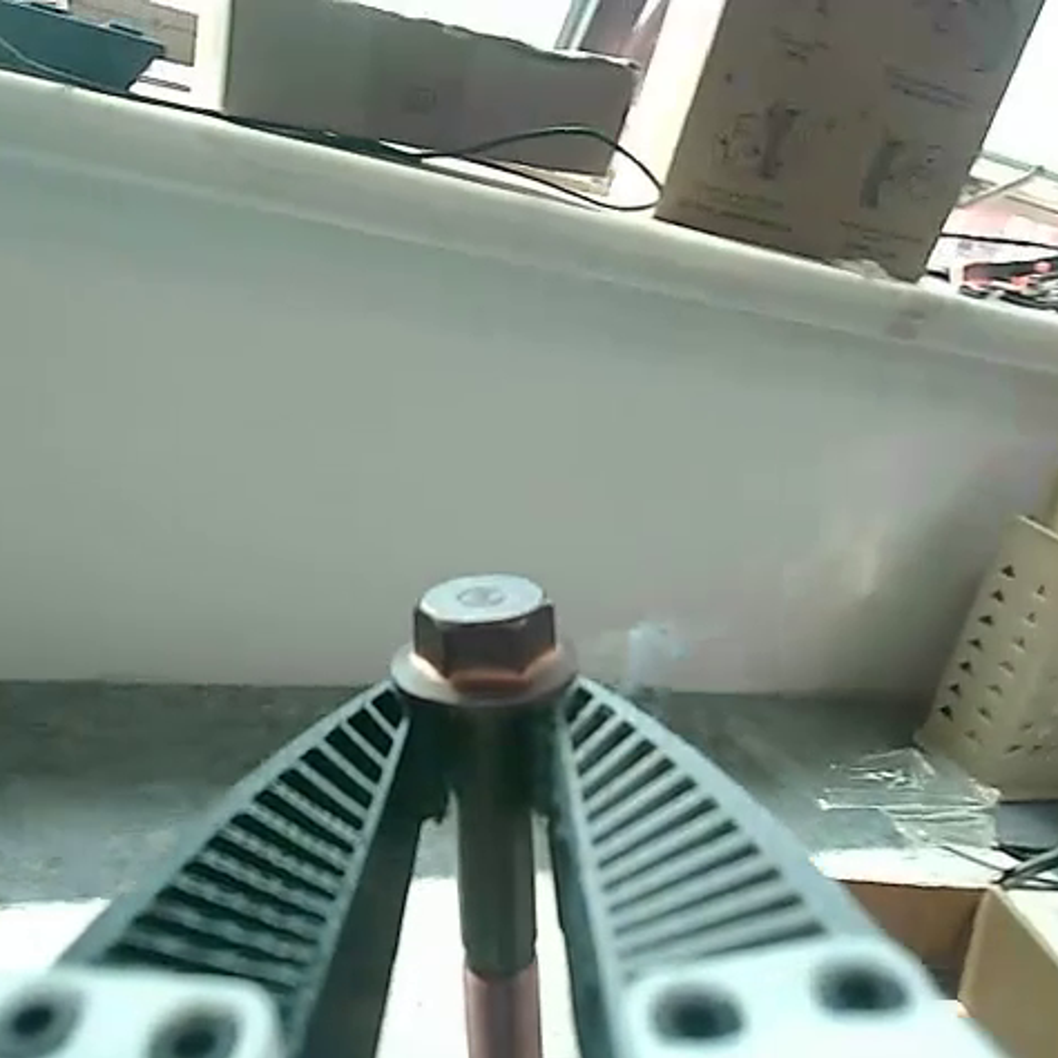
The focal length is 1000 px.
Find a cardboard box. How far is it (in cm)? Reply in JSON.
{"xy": [326, 65], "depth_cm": 42.9}
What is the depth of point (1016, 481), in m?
0.65
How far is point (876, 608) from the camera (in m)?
0.66
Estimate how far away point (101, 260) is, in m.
0.42
